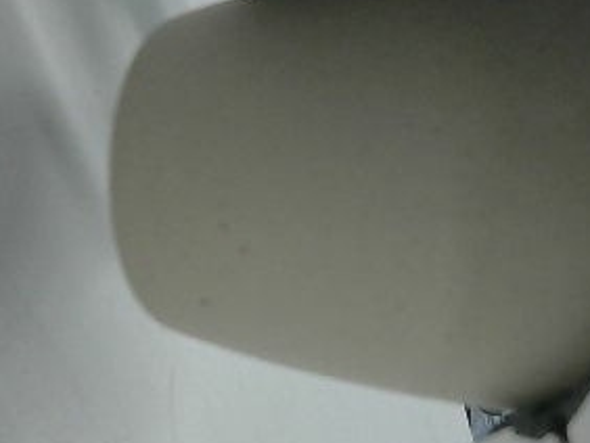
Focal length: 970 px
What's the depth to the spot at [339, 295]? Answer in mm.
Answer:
115 millimeters
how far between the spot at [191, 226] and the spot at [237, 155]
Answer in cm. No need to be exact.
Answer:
1 centimeter
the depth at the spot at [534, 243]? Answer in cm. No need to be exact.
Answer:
10 centimeters
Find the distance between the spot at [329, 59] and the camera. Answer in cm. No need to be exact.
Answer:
12 centimeters
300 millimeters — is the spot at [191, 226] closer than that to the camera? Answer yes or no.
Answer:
Yes
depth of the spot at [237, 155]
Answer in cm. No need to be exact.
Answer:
12 centimeters
